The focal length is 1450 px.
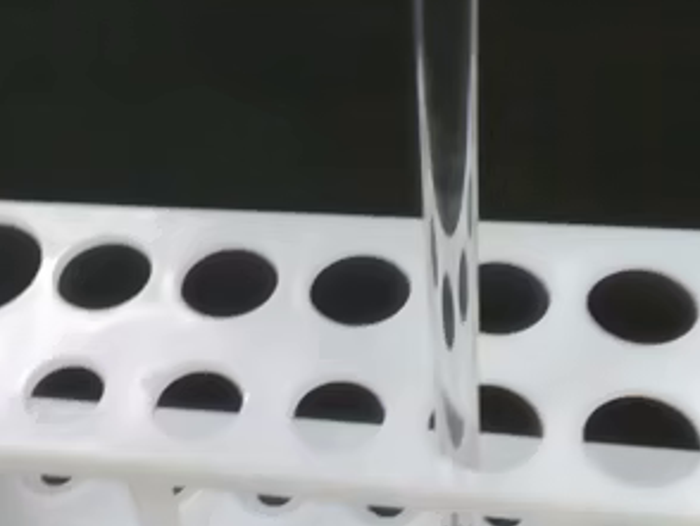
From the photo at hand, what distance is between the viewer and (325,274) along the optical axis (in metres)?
0.313

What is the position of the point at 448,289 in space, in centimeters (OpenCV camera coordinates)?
(2.0, 0.5, 29.9)

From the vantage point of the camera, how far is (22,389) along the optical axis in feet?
0.968

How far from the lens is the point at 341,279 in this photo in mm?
315

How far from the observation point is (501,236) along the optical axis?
31.2 centimetres

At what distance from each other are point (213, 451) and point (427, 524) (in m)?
0.098

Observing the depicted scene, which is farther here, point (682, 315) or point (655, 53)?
point (655, 53)

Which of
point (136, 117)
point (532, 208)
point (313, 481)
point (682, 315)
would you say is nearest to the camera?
point (313, 481)

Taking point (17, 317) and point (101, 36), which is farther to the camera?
point (101, 36)

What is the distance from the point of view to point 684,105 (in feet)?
1.534

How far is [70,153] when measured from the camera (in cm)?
47.4

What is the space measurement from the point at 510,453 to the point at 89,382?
0.293 ft

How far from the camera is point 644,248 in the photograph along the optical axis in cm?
30.6

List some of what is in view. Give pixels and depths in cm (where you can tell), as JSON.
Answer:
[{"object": "white test tube rack", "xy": [396, 481], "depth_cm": 27.4}, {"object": "clear glass rod", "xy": [446, 72]}]

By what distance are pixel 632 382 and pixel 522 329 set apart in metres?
0.034

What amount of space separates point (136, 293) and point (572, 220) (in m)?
0.160

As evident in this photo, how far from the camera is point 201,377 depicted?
300mm

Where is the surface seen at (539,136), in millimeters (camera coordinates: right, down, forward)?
(59, -40, 463)
